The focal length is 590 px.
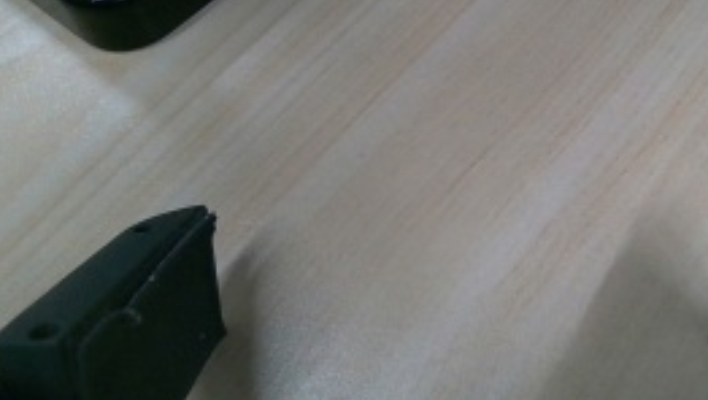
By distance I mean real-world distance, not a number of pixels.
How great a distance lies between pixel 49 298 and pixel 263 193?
0.169 feet

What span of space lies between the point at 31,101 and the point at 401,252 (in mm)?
85

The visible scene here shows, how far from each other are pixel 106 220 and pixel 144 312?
5.0cm

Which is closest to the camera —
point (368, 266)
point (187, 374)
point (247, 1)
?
point (187, 374)

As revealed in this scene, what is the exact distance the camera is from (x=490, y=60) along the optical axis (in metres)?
0.13

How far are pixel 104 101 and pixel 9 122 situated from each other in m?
0.02

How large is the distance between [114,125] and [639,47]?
11.3 centimetres

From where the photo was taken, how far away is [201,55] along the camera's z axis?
13.2cm

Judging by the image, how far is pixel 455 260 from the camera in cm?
10.5

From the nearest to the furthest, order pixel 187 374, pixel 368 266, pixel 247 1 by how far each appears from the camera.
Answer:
pixel 187 374, pixel 368 266, pixel 247 1

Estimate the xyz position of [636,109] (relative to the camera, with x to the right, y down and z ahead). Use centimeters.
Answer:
(5.9, -1.9, 11.7)

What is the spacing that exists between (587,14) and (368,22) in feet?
0.17

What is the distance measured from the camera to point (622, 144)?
0.11 metres

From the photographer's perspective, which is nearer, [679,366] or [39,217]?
[679,366]

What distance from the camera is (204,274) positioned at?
0.284 ft

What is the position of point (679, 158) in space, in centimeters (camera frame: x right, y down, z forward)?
(6.5, -0.8, 11.1)

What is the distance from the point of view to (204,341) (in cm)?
8.8

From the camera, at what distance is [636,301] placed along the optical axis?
99 mm

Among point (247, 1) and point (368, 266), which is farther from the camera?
point (247, 1)

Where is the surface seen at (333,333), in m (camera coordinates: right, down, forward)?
(-0.003, 0.023, 0.101)

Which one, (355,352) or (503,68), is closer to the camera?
(355,352)

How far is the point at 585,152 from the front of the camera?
0.372ft

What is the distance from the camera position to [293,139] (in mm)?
120
